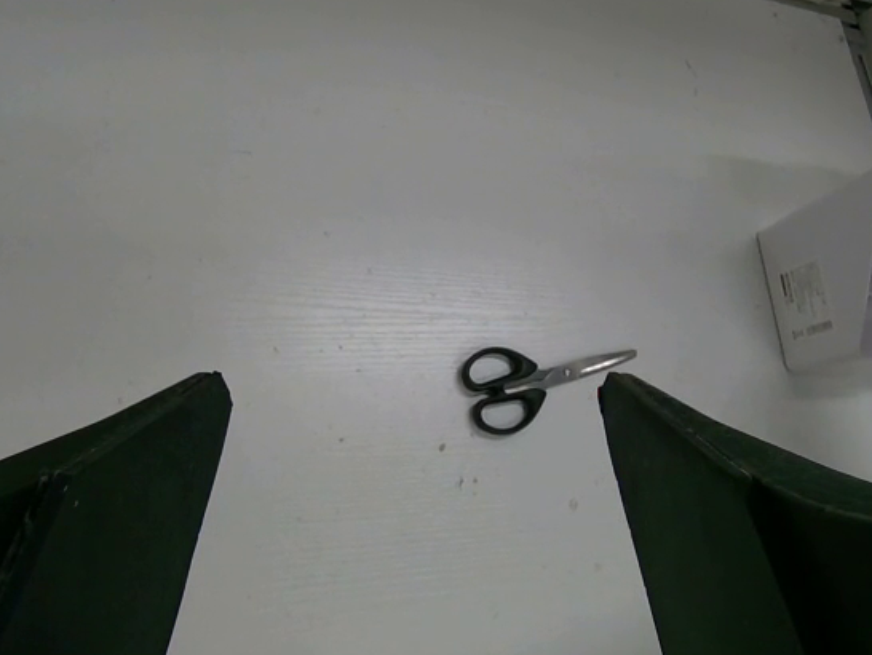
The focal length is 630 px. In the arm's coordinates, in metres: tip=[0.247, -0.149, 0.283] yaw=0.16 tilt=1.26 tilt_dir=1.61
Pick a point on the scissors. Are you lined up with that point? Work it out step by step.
Scissors: at (524, 384)
Going straight down, the gripper lands at: (286, 484)
Error right in the image ≈ 0.167 m
Error up in the image ≈ 0.075 m
Image right, in the arm's axes = (cos(yaw), sin(yaw)) = (cos(0.16), sin(0.16)) = (0.987, 0.159)
Image up, in the arm's axes = (-sin(yaw), cos(yaw)) = (-0.159, 0.987)
Move = error right * image right + error up * image up = 0.167 * (0.987, 0.159) + 0.075 * (-0.159, 0.987) = (0.153, 0.101) m
Target = tip + move = (0.247, -0.149) + (0.153, 0.101) = (0.400, -0.048) m
Distance to move = sqrt(0.153^2 + 0.101^2) = 0.183 m
Lined up (within 0.02 m)? 0.183 >= 0.02, so no
